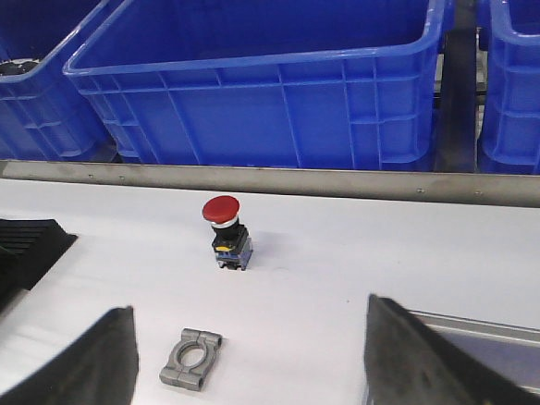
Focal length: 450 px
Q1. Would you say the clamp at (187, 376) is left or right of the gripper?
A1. Left

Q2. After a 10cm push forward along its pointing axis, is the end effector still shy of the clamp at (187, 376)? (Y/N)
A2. Y

